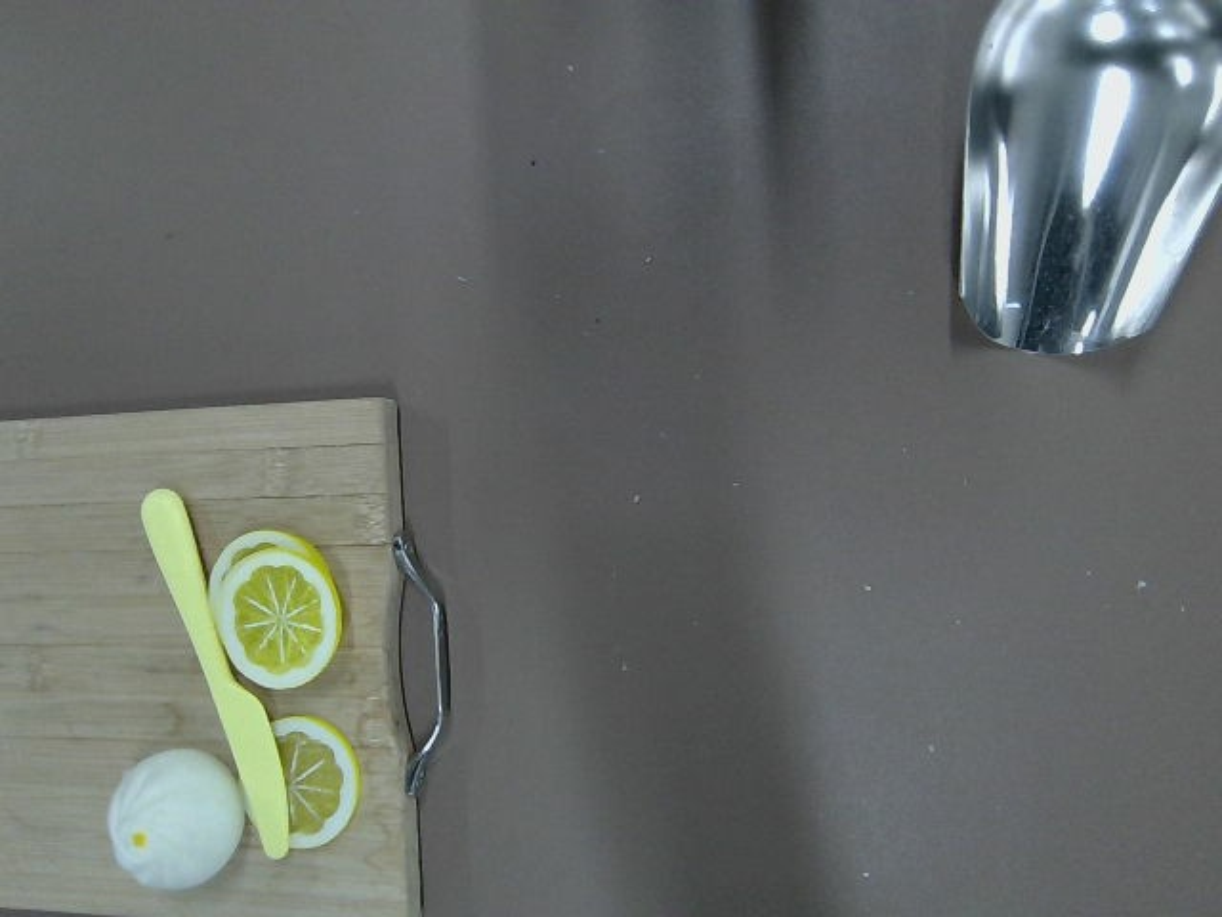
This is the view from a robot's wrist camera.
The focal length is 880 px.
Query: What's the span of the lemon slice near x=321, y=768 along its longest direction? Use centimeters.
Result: 5.5 centimetres
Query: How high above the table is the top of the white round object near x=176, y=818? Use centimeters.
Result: 5.3 centimetres
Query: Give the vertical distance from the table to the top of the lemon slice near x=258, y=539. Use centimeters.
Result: 2.6 centimetres
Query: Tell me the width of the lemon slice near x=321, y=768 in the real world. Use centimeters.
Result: 3.4 centimetres
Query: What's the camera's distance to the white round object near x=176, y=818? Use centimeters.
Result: 37.6 centimetres
